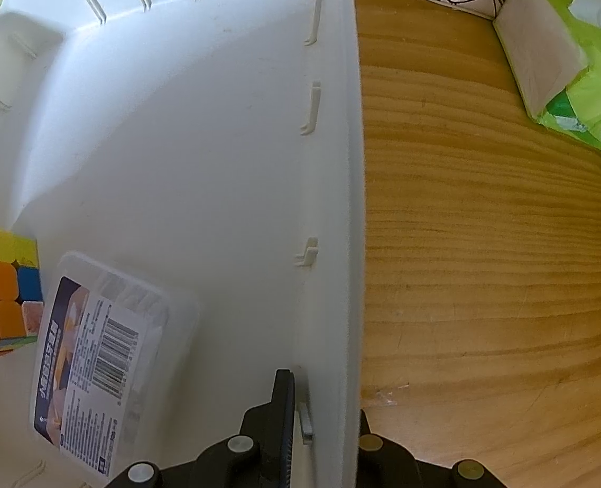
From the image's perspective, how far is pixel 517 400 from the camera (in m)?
0.140

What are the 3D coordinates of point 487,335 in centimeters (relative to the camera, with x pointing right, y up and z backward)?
(9.9, -4.5, -14.7)

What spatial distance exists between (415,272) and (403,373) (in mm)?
50

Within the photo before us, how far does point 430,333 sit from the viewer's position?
148mm

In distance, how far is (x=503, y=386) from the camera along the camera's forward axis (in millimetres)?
142

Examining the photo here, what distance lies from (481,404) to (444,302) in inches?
2.44

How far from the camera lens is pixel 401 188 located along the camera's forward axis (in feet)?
0.531

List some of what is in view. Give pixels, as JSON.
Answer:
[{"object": "clear labelled box", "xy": [109, 350]}, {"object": "green tissue pack", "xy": [590, 71]}, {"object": "white bin", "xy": [337, 186]}]

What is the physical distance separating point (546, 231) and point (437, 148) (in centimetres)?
8.6

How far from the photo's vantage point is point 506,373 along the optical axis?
0.470ft

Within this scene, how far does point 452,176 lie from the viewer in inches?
6.43

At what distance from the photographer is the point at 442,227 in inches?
6.18

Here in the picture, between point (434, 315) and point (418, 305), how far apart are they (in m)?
0.010

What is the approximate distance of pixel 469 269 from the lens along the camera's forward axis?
153 mm

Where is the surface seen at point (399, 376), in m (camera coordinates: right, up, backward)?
(0.049, -0.064, -0.145)
